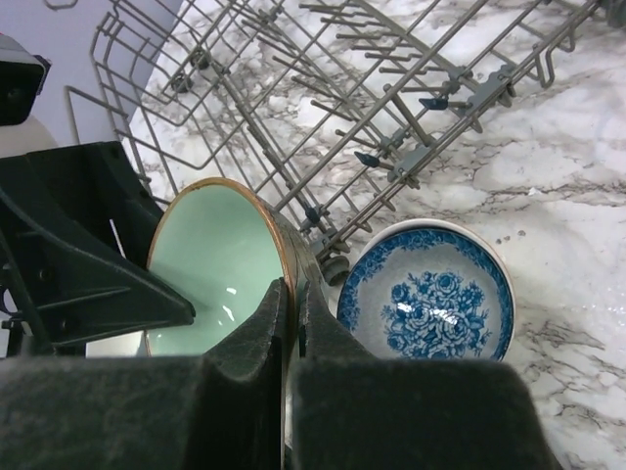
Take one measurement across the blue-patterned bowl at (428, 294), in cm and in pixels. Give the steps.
Actual size: about 11.6 cm
Opposite edges: (343, 290), (513, 294)
Size in pixels = sqrt((513 - 343)^2 + (294 - 290)^2) = 170 px
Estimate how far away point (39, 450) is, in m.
0.029
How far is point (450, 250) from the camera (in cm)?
27.5
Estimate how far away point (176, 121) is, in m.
0.666
